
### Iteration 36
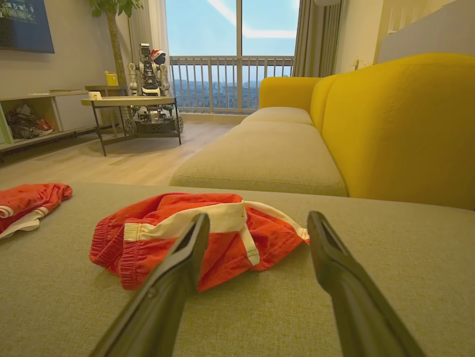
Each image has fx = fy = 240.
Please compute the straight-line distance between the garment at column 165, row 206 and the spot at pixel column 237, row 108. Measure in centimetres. 384
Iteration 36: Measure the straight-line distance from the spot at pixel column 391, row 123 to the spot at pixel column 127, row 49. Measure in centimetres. 388
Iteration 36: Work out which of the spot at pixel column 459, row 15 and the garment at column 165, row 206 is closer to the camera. garment at column 165, row 206

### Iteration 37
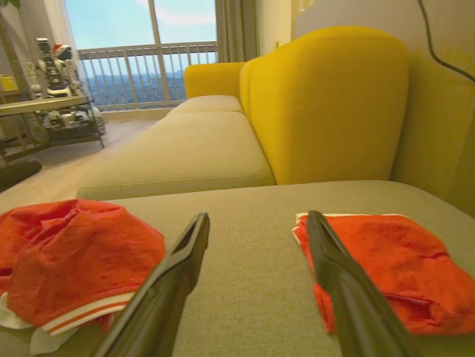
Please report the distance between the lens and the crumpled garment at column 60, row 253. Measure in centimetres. 22
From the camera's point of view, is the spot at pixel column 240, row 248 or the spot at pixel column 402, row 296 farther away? spot at pixel column 240, row 248
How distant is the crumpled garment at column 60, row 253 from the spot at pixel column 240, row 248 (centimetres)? 19
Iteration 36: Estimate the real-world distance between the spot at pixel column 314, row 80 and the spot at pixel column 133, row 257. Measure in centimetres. 272
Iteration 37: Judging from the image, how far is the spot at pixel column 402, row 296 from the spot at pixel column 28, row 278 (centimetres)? 33
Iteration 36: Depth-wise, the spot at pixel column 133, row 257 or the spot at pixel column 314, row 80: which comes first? spot at pixel column 133, row 257
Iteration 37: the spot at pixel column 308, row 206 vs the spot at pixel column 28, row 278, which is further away spot at pixel column 308, row 206
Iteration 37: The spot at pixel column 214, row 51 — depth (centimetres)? 351
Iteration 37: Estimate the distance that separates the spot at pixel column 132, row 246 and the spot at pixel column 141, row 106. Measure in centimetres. 400
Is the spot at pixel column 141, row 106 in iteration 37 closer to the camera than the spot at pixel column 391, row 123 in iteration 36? no
